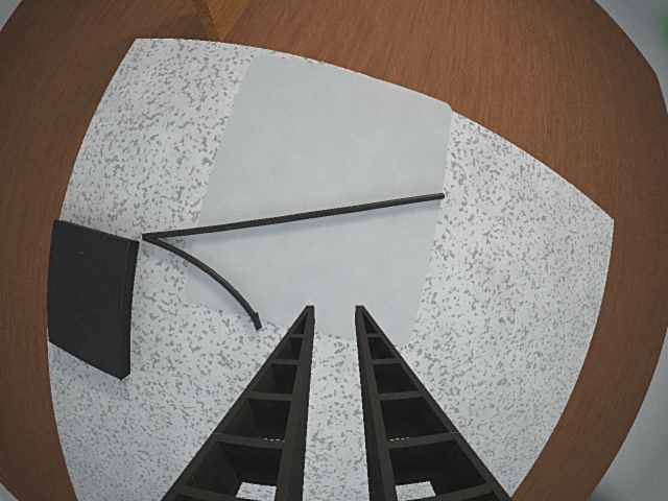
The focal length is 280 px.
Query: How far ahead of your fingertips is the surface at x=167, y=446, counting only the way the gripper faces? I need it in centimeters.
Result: Estimated 5.6 cm.
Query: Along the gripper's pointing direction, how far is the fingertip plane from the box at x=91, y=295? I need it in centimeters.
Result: Something like 9.9 cm.
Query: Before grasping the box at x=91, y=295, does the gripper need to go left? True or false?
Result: true
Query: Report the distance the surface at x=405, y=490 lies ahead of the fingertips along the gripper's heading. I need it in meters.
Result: 0.056 m from the fingertips.
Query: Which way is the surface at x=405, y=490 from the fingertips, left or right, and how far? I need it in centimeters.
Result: Maybe 10.4 cm to the right.
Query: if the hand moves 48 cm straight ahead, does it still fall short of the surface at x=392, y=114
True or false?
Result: false
